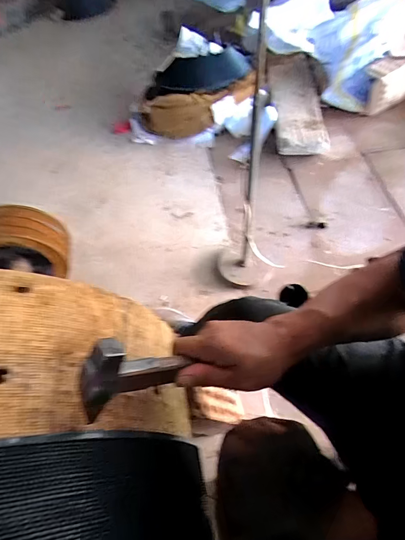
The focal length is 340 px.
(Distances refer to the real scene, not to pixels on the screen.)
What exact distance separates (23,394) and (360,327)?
35.8 cm

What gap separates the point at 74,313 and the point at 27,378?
0.282 ft

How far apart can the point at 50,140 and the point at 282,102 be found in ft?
3.802

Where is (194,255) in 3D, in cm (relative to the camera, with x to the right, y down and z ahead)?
(-2.6, -5.0, 116.4)

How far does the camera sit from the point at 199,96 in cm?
141.9

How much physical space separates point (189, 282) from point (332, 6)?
1.739 metres

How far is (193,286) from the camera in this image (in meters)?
1.091

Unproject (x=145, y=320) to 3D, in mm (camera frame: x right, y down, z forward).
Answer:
(-79, 70, 465)

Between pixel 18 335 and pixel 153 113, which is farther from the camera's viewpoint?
pixel 153 113

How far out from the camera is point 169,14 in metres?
2.060

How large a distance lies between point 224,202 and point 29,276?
102.4 cm

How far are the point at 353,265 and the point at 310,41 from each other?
1.195 m

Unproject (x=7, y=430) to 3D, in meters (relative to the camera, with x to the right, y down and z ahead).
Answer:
(-0.160, 0.133, 0.277)

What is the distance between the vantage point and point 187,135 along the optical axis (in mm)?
1520

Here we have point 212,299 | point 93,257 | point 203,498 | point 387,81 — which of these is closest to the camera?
point 203,498

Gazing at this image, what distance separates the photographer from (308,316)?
0.378 m

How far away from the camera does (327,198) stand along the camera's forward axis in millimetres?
1235

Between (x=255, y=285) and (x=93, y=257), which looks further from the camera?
(x=93, y=257)

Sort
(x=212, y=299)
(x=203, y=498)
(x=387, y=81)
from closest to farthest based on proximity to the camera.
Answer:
(x=203, y=498)
(x=212, y=299)
(x=387, y=81)

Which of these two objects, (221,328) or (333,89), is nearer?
(221,328)

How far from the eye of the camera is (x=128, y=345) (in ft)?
1.342

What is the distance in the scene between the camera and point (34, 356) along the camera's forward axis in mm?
324

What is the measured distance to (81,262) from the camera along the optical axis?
117.6 centimetres
